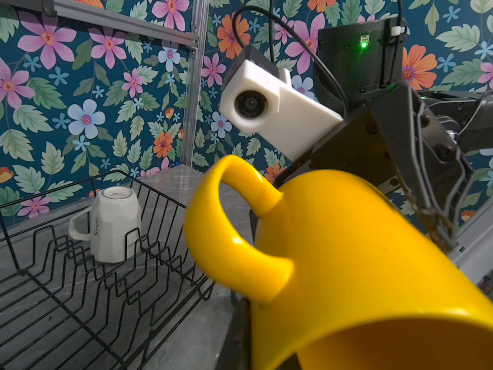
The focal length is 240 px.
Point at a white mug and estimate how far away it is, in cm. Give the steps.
Position in the image: (112, 227)
Endpoints: (90, 248), (138, 202)
Size in pixels = √((138 - 90)² + (248 - 202)²) = 66 px
Actual size ≈ 11.0 cm
Depth = focal length × actual size / size in pixels = 240 × 11.0 / 66 = 40.0 cm
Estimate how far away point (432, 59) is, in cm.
55.6
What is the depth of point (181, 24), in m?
0.720
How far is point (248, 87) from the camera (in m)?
0.148
